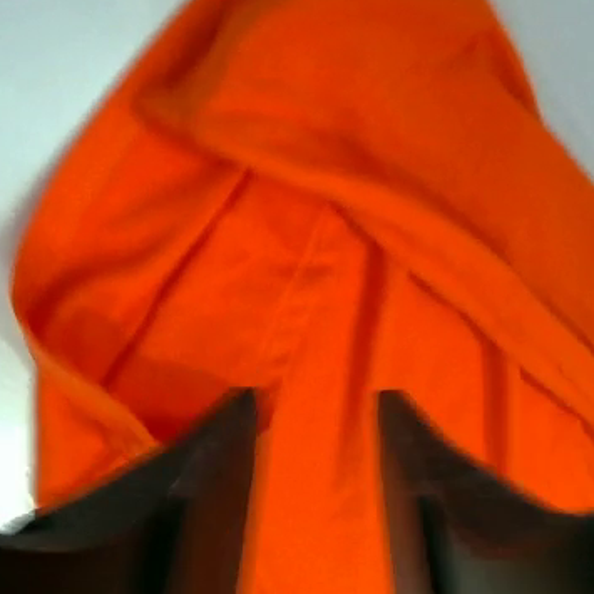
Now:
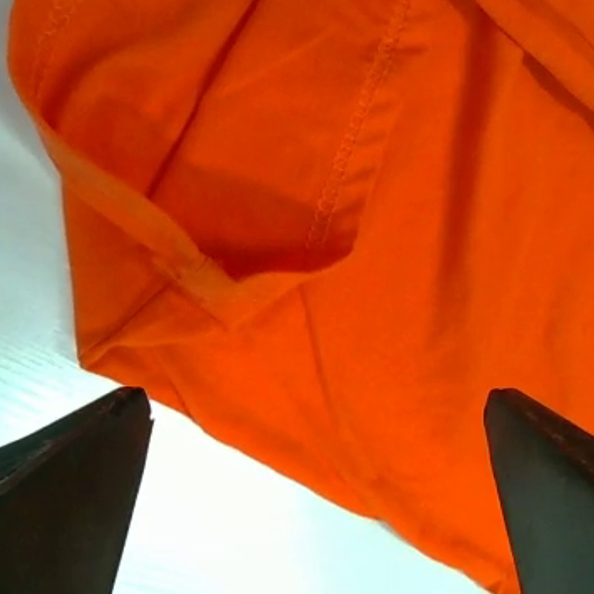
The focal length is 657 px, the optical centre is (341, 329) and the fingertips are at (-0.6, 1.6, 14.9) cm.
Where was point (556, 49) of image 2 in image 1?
[432, 272]
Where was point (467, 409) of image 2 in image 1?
[363, 544]
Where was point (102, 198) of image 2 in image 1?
[72, 390]
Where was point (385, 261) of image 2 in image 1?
[297, 426]
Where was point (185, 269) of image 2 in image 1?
[132, 441]
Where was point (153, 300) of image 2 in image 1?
[105, 464]
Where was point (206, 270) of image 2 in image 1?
[148, 441]
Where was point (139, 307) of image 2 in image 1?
[93, 470]
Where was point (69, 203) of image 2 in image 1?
[43, 392]
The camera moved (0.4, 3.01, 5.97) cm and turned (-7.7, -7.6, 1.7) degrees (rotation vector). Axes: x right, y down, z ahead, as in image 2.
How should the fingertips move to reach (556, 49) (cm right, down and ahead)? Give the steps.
Match in image 1: (432, 272)
Lens distortion: small
Corrected for the turn = (432, 272) rotated by (7.7, 7.6, -1.7) degrees = (523, 174)
Parallax in y = 174 - 49 = 125 px
Pixels from centre = 174 - 329 = -155 px
Depth = (focal length * move down - pixels from centre * move ahead) / parallax = (657 * 3.01 - (-155) * 5.97) / 125 = (1977.57 - (-925.35)) / 125 = 2902.92 / 125 = 23.2 cm
Right of the camera ≈ 7.7 cm
Down from the camera ≈ -10.0 cm
From the fingertips = (right, down, depth) - fingertips = (7.7, -10.0, 23.2) - (-0.6, 1.6, 14.9) = (8.3, -11.6, 8.3) cm
Between the fingers? no
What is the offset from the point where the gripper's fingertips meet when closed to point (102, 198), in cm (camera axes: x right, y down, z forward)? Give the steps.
Match in image 1: (72, 390)
Lens distortion: small
Corrected for the turn = (72, 390) rotated by (7.7, 7.6, -1.7) degrees = (171, 307)
Parallax in y = 307 - 198 = 109 px
Pixels from centre = 307 - 329 = -22 px
Depth = (focal length * move down - pixels from centre * move ahead) / parallax = (657 * 3.01 - (-22) * 5.97) / 109 = (1977.57 - (-131.34)) / 109 = 2108.91 / 109 = 19.3 cm
Right of the camera = (x - centre x) * depth / focal length = (102 - 341) * 19.3 / 657 = -7.0 cm
Down from the camera = (y - centre y) * depth / focal length = (198 - 329) * 19.3 / 657 = -3.8 cm
From the fingertips = (right, down, depth) - fingertips = (-7.0, -3.8, 19.3) - (-0.6, 1.6, 14.9) = (-6.4, -5.4, 4.4) cm
Between the fingers? no
